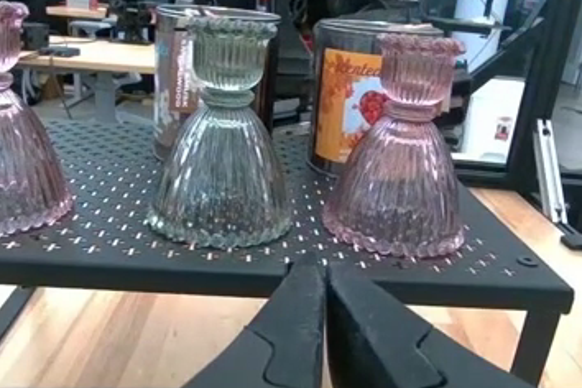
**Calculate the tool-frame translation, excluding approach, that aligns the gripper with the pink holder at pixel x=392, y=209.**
4.0 centimeters right / 3.0 centimeters down

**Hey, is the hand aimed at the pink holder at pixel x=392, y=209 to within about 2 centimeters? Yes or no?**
no

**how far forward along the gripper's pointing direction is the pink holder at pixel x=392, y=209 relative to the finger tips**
~12.3 centimeters

